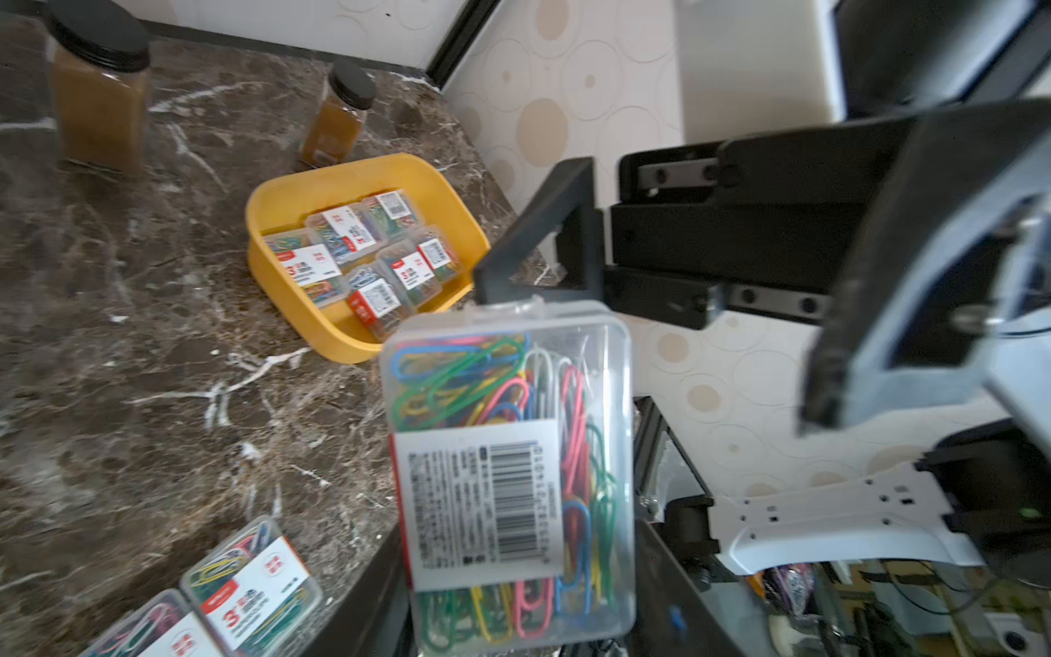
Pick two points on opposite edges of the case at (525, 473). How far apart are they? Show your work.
Physical span ~ 4.5 cm
Endpoints: (398, 489), (631, 461)
Span in the image = sqrt((631 - 398)**2 + (489 - 461)**2) = 235 px
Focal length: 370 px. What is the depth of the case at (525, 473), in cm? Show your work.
Distance from the camera = focal length * physical span / span in the image = 370 * 4.5 / 235 = 7.1 cm
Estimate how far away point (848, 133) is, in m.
0.10
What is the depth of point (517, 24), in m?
0.62
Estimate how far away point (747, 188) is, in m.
0.12
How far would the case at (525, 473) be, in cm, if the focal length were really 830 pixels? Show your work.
Distance from the camera = focal length * physical span / span in the image = 830 * 4.5 / 235 = 15.9 cm
